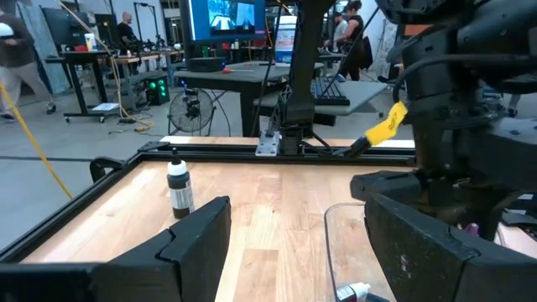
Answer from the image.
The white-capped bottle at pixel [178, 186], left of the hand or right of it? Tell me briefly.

Easy: left.

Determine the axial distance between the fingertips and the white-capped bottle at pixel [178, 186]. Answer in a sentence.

I'd say 28.3 centimeters.

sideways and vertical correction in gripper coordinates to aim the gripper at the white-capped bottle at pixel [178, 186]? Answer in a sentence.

Shift 15.6 centimeters left and 13.7 centimeters down.

